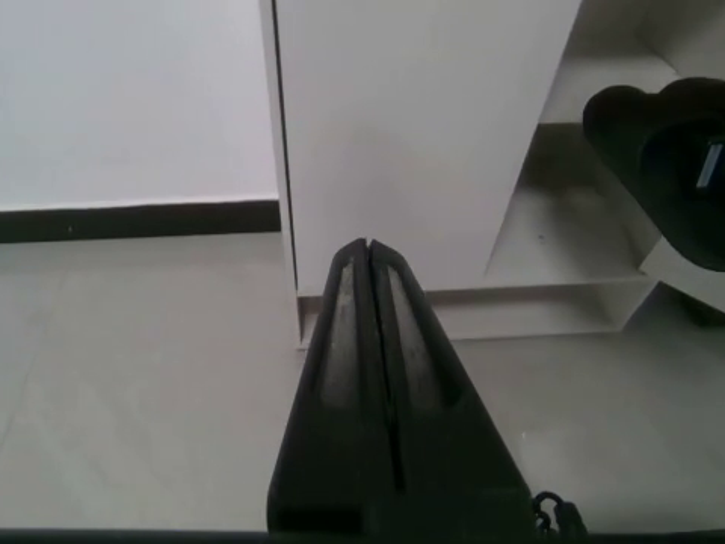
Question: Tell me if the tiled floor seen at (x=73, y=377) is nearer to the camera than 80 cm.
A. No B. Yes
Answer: B

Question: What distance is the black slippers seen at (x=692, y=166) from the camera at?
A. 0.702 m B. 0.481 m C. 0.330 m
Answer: C

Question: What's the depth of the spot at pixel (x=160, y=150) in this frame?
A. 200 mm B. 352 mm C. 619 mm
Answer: C

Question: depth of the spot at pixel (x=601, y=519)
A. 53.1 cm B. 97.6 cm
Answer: A

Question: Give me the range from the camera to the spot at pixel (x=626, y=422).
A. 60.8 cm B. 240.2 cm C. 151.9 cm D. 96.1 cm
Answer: A

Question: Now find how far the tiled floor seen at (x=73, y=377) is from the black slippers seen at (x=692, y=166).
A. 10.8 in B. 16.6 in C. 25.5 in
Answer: C

